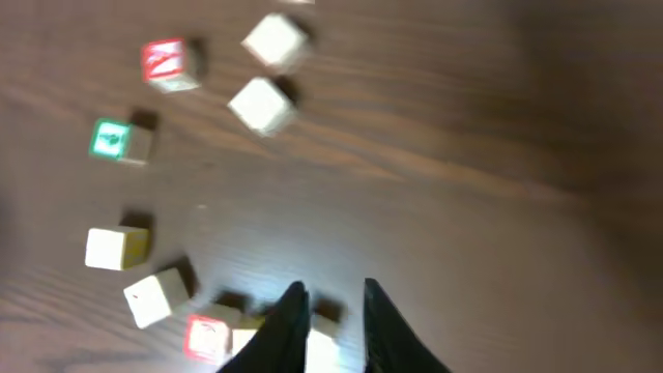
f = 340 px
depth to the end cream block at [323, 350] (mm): 230
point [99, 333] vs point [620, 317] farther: point [99, 333]
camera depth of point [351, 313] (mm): 258
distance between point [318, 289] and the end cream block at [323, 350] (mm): 46
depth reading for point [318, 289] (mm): 263
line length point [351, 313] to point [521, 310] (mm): 124
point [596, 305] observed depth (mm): 236
